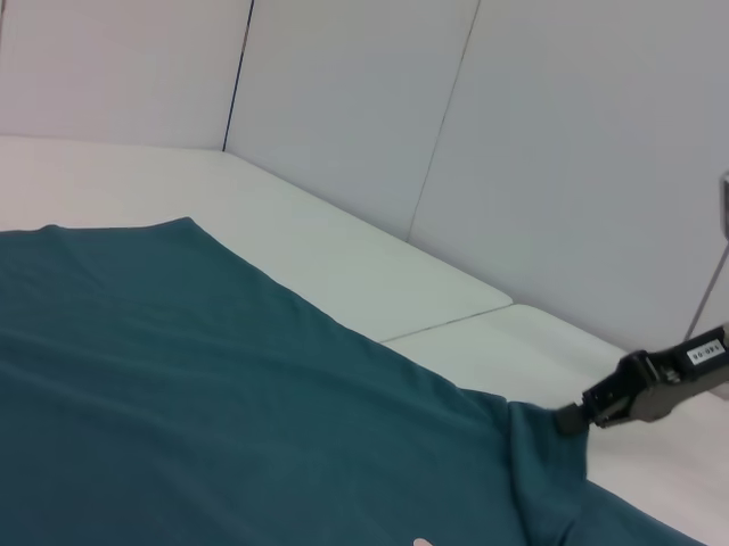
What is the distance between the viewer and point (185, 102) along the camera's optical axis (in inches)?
42.75

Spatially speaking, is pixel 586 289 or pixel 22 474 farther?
pixel 586 289

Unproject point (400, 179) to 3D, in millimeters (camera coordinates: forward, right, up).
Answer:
(990, 61, 141)

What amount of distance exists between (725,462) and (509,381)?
19.3cm

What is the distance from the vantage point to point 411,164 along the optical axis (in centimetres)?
97.6

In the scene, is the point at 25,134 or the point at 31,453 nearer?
the point at 31,453

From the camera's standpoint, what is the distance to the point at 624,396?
49.5 cm

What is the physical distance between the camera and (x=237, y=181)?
3.355 ft

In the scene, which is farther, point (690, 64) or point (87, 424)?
point (690, 64)

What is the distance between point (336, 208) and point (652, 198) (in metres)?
0.441

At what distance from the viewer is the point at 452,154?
93.6 cm

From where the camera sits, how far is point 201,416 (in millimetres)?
446

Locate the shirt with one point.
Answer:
(171,375)

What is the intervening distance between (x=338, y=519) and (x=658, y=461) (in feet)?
1.033

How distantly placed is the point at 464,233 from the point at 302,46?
391 mm

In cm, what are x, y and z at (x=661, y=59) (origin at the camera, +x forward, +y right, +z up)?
(77.0, 33.3, 24.0)

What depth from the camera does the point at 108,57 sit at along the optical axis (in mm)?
961

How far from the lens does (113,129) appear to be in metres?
1.012
